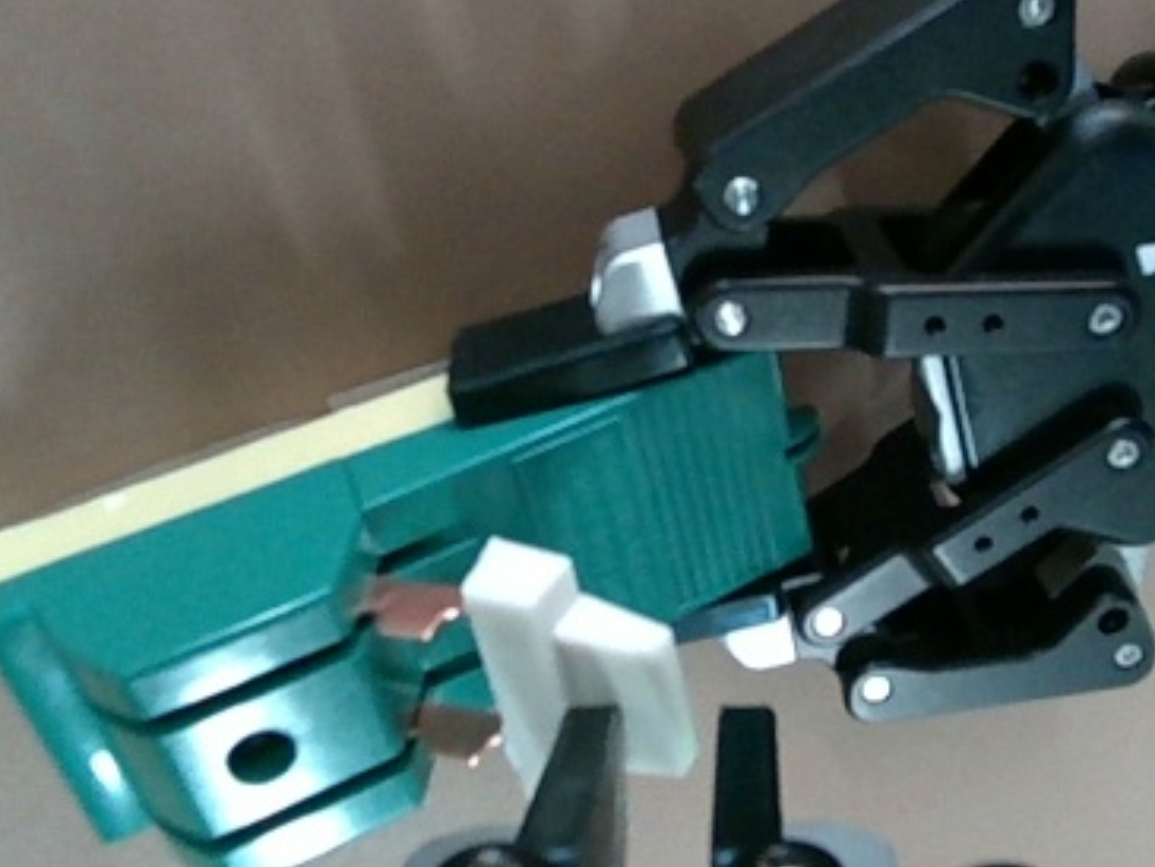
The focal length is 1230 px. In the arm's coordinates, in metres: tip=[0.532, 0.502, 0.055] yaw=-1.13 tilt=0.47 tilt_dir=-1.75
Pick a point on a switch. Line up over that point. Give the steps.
Switch: at (365, 564)
Spot straight below the gripper: (670, 792)
Offset right in the picture ≈ -0.033 m
Offset up in the picture ≈ 0.027 m
Picture right, in the arm's axes = (cos(yaw), sin(yaw)) = (cos(-1.13), sin(-1.13)) = (0.427, -0.904)
Picture up, in the arm's axes = (-sin(yaw), cos(yaw)) = (0.904, 0.427)
Move = offset right * picture right + offset up * picture up = -0.033 * (0.427, -0.904) + 0.027 * (0.904, 0.427) = (0.010, 0.041) m
Goal = tip + move = (0.532, 0.502) + (0.010, 0.041) = (0.542, 0.543) m
Distance to move = sqrt(0.010^2 + 0.041^2) = 0.042 m
Lined up to begin with (within 0.02 m)? 0.042 >= 0.02, so no
